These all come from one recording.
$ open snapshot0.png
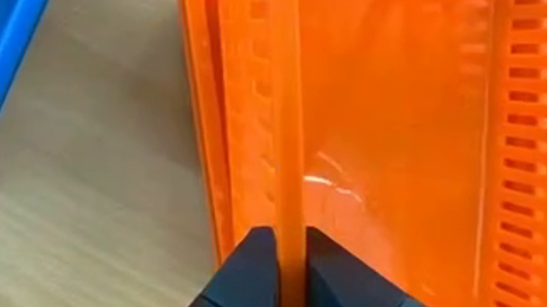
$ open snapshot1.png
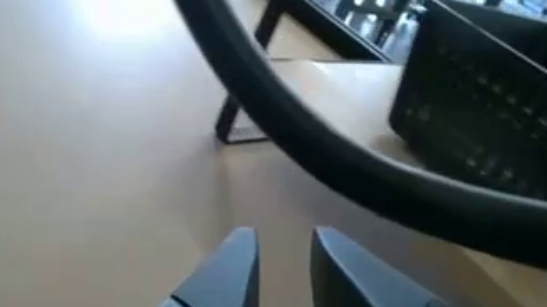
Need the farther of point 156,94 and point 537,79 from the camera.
point 156,94
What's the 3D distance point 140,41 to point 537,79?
0.231m
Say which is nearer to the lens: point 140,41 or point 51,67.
point 51,67
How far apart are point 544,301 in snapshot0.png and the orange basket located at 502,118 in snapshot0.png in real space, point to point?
0.072m
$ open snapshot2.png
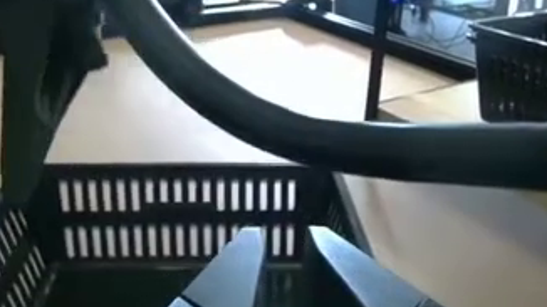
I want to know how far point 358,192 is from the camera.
0.360m
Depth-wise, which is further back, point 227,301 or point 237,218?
point 237,218
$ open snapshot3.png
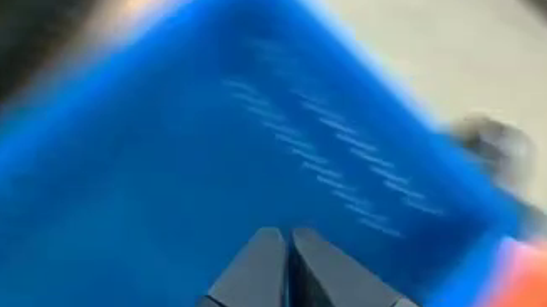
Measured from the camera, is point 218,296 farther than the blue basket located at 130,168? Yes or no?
no
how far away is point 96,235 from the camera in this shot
0.213m
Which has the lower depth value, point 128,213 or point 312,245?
point 312,245
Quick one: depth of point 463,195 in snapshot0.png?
0.227m
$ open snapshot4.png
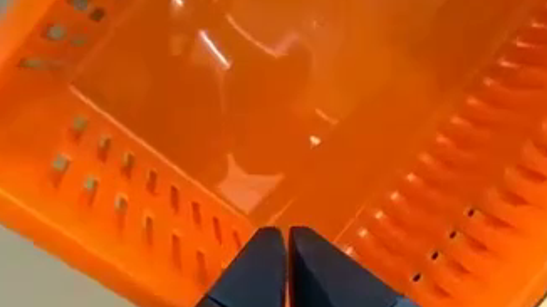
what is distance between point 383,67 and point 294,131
0.042m
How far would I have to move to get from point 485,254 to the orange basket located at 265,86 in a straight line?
0.093m
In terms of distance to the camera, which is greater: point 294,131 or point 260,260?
point 294,131
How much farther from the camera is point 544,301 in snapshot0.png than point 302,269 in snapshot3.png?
0.120m
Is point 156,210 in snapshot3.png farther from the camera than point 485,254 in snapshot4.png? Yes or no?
yes
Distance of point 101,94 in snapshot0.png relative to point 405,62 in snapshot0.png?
0.115m
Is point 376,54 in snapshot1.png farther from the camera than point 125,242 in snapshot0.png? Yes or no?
yes
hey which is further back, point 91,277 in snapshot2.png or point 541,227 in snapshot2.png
point 541,227 in snapshot2.png
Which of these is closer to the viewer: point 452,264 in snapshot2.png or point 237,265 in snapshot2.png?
point 237,265 in snapshot2.png
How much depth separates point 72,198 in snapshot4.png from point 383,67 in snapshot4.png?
0.087m
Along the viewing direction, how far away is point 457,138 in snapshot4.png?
0.212m
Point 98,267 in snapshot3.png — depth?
0.211m
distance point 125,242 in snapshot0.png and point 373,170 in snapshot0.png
0.103m
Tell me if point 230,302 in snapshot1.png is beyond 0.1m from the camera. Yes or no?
no
